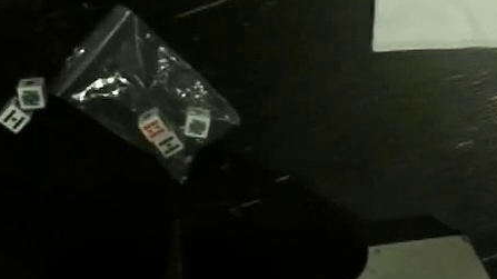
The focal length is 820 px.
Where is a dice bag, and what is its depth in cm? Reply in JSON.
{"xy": [146, 87], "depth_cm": 56.1}
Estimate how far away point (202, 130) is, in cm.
57.9
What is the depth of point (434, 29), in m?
0.553
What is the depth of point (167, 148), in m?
0.582
